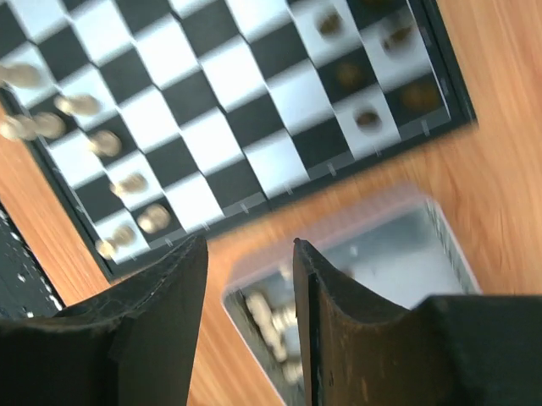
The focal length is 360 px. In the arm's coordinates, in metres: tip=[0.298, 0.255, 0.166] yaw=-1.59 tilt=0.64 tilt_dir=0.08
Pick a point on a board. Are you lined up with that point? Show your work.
Board: at (262, 95)
Going straight down, the gripper lands at: (270, 184)
Gap right in the image ≈ -0.004 m
Gap up in the image ≈ 0.065 m
Image right, in the arm's axes = (cos(yaw), sin(yaw)) = (cos(-1.59), sin(-1.59)) = (-0.019, -1.000)
Image up, in the arm's axes = (-sin(yaw), cos(yaw)) = (1.000, -0.019)
Move = gap right × image right + gap up × image up = -0.004 × (-0.019, -1.000) + 0.065 × (1.000, -0.019) = (0.065, 0.003) m
Goal = tip + move = (0.298, 0.255) + (0.065, 0.003) = (0.363, 0.258) m
Distance to move = √(0.065² + 0.003²) = 0.065 m
Lined up (within 0.02 m)? 0.065 ≥ 0.02, so no
